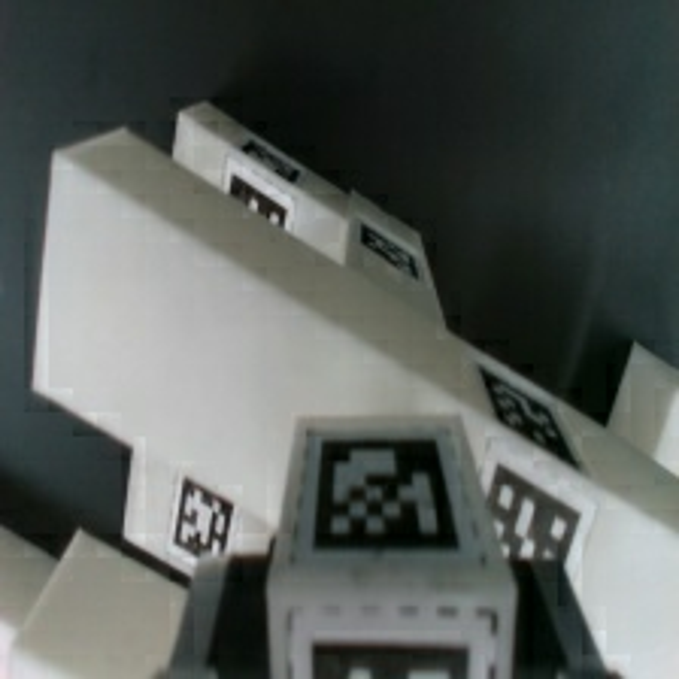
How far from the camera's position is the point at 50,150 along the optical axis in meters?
0.192

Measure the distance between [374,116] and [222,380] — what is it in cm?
11.1

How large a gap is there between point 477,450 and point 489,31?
0.383 ft

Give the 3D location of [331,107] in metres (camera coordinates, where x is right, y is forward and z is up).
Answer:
(-0.005, 0.187, 0.050)

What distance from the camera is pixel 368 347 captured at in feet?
0.316

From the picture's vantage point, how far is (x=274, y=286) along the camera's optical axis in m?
0.095

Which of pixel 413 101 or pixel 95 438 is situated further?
pixel 95 438

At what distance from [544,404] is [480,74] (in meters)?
0.094

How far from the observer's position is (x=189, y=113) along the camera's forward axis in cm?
16.2

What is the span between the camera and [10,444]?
0.218 metres

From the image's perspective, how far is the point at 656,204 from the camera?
189mm

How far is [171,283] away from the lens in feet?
0.307

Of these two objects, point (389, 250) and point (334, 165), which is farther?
point (334, 165)

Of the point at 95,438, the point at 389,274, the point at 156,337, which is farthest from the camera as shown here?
the point at 95,438

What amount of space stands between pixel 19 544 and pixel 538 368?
234 mm

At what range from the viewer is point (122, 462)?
22.1 cm

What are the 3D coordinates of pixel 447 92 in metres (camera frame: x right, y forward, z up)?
(0.040, 0.185, 0.052)

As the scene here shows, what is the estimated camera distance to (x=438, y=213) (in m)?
0.193

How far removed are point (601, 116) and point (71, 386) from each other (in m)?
0.185

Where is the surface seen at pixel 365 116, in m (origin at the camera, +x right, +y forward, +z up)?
(0.008, 0.187, 0.048)

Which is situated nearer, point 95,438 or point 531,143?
point 531,143

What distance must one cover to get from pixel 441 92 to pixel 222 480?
0.127m

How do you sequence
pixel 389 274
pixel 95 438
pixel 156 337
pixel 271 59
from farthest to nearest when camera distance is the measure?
pixel 95 438
pixel 271 59
pixel 389 274
pixel 156 337
